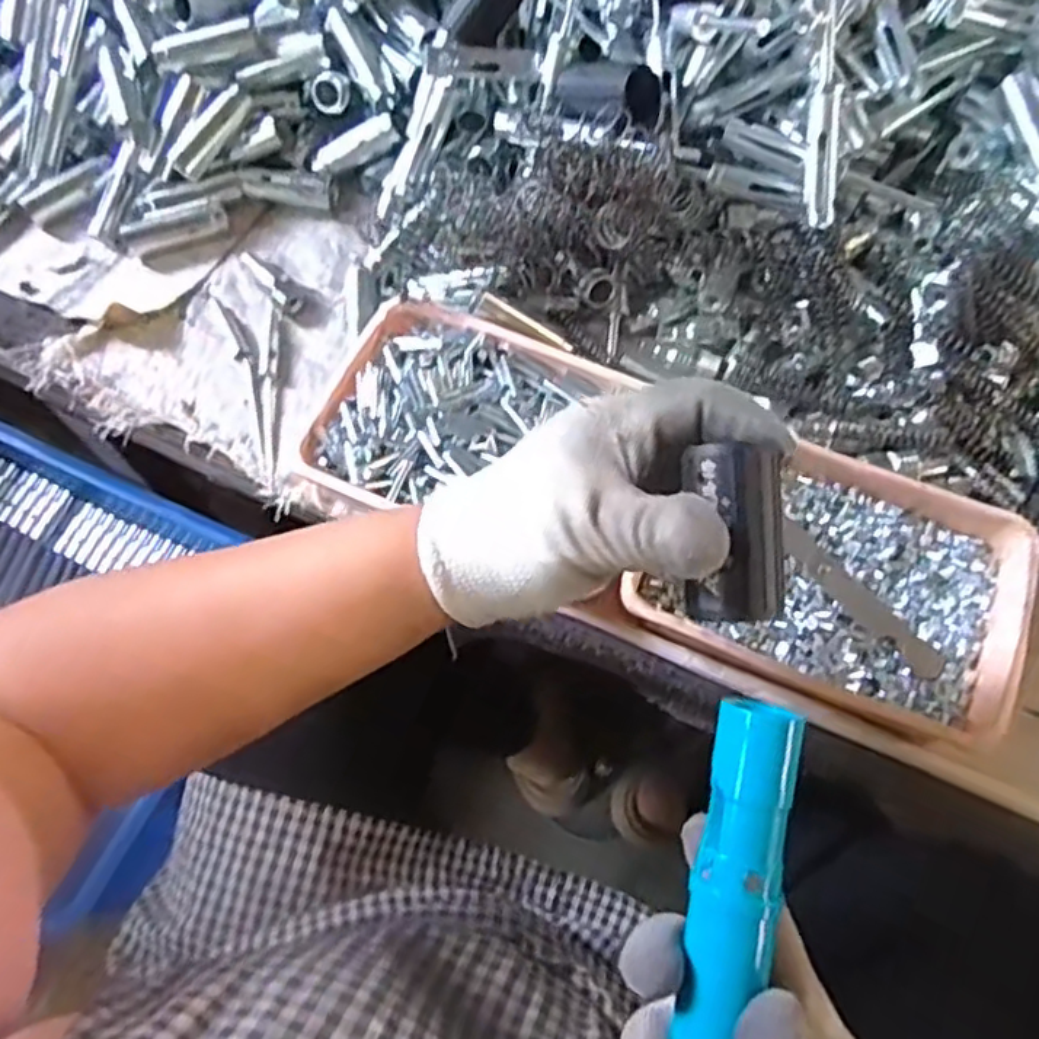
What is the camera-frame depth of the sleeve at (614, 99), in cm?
49.8
